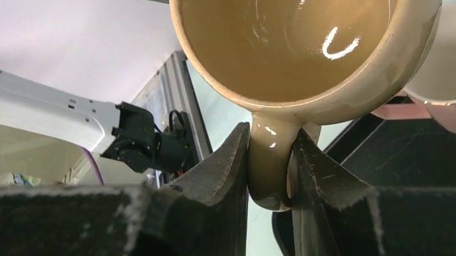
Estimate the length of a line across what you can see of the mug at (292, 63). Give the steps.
True size ≈ 8.2 cm
Endpoints: (191, 63), (422, 63)
Size in pixels = 422 − 191 = 231 px
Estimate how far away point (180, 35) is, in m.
0.119
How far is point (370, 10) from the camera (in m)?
0.139
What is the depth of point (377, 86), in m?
0.103
